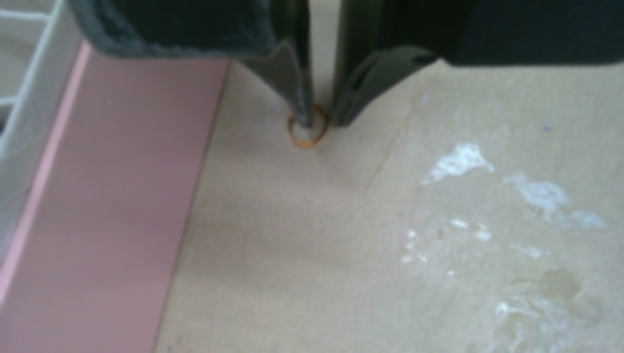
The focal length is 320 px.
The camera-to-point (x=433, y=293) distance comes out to 131 millimeters.
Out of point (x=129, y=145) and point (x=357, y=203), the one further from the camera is point (x=357, y=203).
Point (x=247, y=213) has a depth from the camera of 149 millimeters.
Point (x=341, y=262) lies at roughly 139 millimeters from the camera.
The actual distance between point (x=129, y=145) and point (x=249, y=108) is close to 68 millimeters.
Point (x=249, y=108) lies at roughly 161 millimeters from the camera.
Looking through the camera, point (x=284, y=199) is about 148 millimeters away.
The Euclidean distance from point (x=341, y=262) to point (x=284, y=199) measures 38 millimeters.
